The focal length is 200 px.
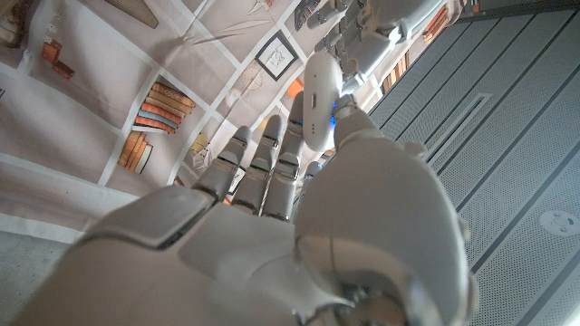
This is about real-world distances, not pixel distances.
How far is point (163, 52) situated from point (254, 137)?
323mm

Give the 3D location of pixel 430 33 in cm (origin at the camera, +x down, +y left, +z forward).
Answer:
(-54.3, -58.8, 86.9)

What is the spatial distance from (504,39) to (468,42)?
8.85 inches

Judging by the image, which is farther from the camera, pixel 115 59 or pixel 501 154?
pixel 501 154

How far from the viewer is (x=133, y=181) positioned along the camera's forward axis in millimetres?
616

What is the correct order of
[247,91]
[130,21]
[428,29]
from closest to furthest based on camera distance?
[130,21] < [247,91] < [428,29]

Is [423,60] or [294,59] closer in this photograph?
[294,59]

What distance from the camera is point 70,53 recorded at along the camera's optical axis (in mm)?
444

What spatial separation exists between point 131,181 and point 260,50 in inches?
21.26

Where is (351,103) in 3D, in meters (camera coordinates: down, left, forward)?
(-0.039, -0.036, 0.127)

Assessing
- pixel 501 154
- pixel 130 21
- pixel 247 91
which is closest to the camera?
pixel 130 21

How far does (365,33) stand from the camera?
20.4 centimetres

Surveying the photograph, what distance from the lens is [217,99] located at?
602 millimetres

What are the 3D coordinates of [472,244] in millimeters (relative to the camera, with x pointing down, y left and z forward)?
(345, -901, 1015)

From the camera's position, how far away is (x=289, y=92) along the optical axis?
707mm

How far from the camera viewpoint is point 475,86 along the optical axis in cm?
145.0

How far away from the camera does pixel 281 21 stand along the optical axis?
1.984ft

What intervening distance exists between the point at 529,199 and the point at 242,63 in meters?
1.42

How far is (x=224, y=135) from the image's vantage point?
0.65m

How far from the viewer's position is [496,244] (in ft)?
3.17

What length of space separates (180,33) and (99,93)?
9.50 inches

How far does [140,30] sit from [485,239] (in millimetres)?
1549
